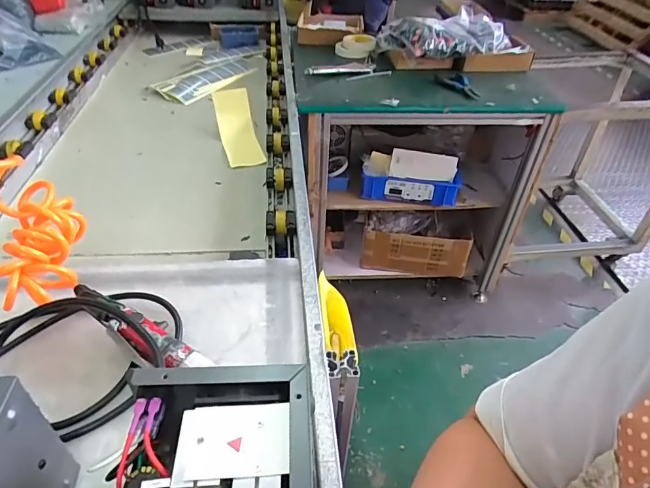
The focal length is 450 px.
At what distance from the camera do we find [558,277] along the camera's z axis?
174.9 cm

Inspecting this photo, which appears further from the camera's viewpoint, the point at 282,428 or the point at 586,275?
the point at 586,275

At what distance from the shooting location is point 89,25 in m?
1.439

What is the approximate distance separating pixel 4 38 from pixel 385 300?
1.339 metres

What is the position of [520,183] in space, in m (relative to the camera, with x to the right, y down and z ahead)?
(0.585, -0.181, 1.342)

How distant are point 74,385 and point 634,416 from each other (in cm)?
52.7

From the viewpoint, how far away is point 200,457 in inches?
12.06

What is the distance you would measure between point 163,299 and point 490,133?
47.56 inches

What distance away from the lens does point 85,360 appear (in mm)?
526

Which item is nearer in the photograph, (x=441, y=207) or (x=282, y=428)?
(x=282, y=428)

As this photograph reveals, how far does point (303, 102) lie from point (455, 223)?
0.650 m

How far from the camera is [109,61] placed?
4.558ft

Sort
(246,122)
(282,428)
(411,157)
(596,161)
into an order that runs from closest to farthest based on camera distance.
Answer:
(282,428)
(246,122)
(411,157)
(596,161)

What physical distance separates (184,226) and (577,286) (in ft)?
4.996

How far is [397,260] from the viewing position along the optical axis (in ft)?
4.989

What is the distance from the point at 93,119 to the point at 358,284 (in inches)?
37.10

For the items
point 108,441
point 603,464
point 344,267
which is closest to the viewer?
point 603,464

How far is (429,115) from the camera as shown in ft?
3.786

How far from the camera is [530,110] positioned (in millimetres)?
1200

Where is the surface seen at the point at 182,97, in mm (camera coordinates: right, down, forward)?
(-407, -418, 1274)

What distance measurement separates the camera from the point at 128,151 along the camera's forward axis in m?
1.070

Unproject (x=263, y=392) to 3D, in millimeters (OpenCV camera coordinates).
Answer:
(-47, 113, 341)

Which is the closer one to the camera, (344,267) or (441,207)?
(441,207)
